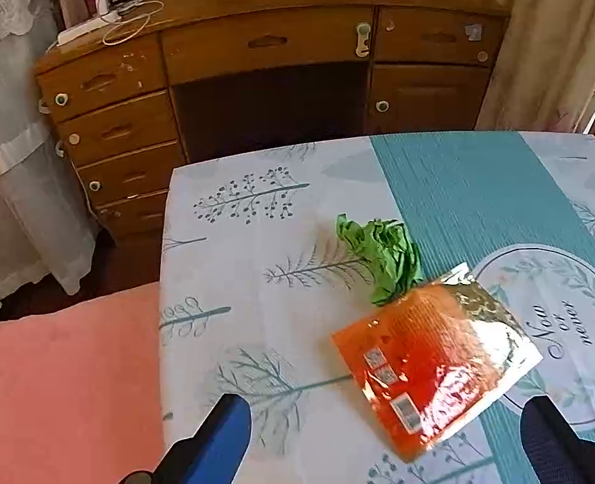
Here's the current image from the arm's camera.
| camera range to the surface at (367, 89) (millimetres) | 977 |
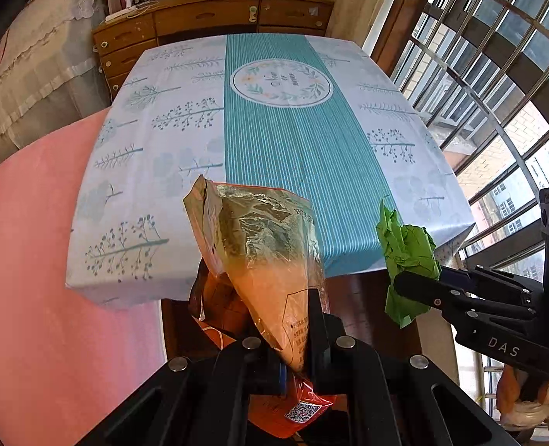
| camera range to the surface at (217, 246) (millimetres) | 106 |
